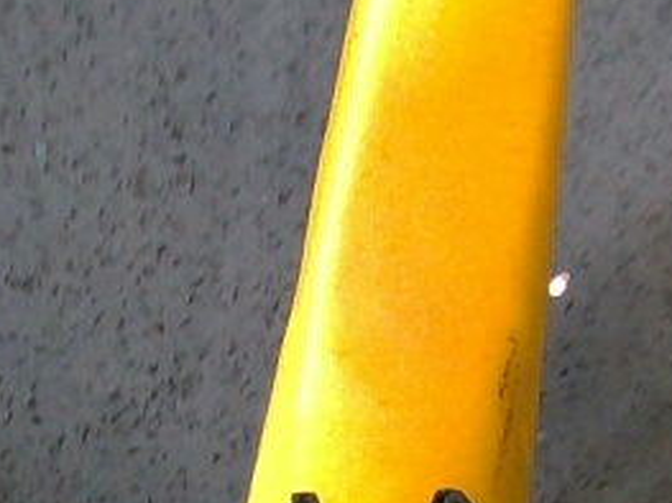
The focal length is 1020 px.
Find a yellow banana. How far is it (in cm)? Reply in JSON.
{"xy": [407, 386], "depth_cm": 11.4}
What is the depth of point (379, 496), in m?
0.108
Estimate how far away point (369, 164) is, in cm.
12.7
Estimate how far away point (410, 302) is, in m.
0.119
